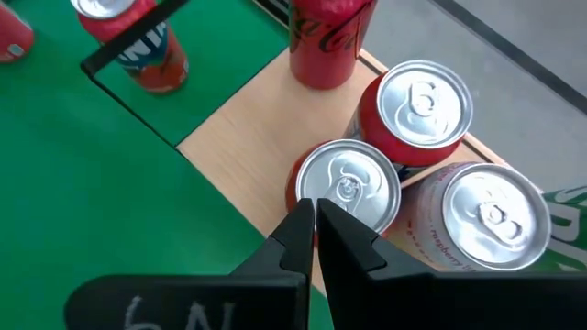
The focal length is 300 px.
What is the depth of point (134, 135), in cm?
33.6
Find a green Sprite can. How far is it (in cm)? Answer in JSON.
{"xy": [563, 257], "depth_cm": 18.4}
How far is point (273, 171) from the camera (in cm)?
28.1
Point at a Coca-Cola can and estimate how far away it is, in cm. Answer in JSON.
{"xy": [413, 117], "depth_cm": 16.4}
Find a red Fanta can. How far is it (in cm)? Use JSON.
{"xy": [16, 36], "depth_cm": 34.2}
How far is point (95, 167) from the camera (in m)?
0.326
